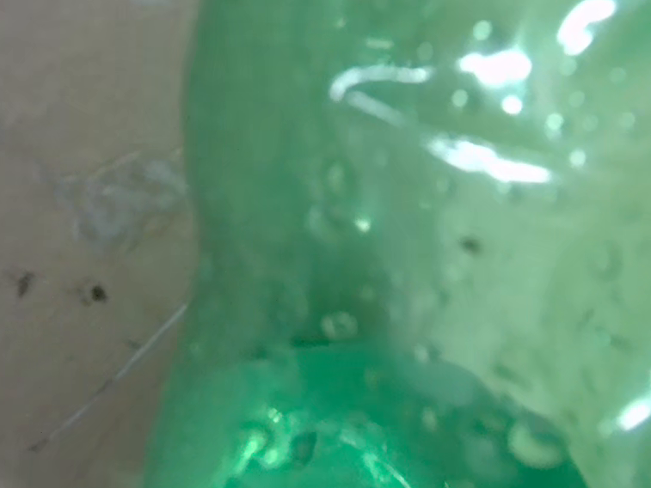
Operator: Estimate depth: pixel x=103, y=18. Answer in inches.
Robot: roughly 3.4 inches
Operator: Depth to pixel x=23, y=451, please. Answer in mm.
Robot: roughly 96 millimeters
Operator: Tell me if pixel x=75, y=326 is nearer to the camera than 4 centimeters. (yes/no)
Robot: no
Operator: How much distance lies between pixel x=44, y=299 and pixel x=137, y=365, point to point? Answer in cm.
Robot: roughly 1.8 centimeters
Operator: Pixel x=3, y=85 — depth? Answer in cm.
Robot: roughly 8.4 centimeters
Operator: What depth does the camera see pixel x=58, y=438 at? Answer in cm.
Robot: roughly 9.8 centimeters
